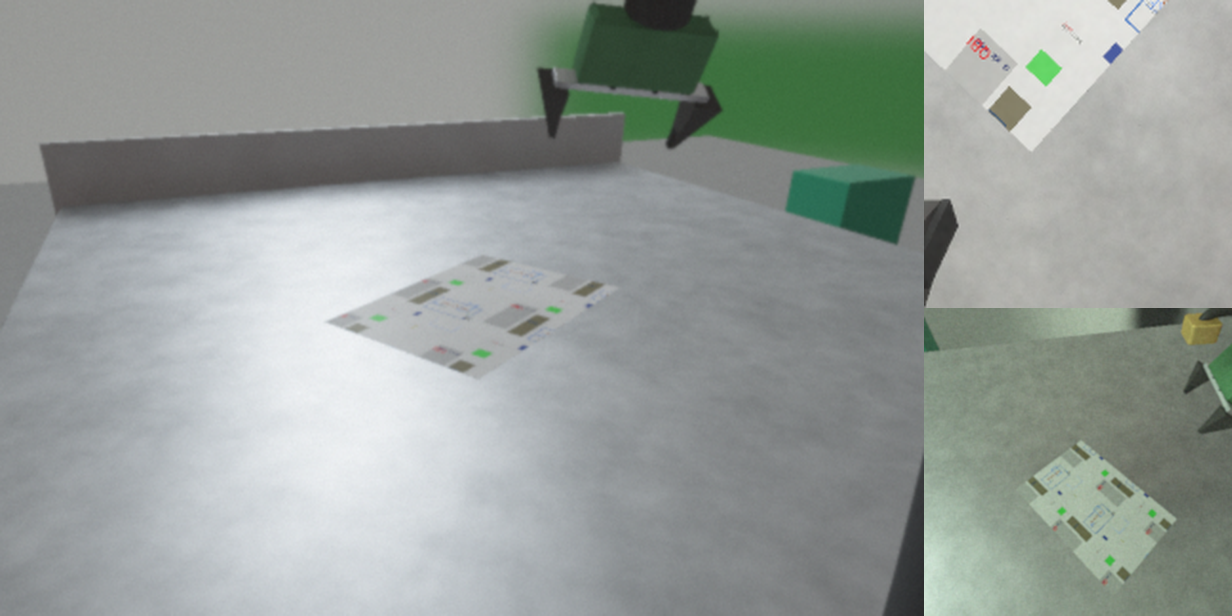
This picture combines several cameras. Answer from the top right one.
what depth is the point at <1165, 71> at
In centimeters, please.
32.0
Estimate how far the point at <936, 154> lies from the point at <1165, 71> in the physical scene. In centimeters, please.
15.6
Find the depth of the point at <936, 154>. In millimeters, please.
373
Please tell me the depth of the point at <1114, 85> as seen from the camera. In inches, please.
13.0
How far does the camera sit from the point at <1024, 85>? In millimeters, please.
346
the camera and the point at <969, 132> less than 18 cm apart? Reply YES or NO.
NO
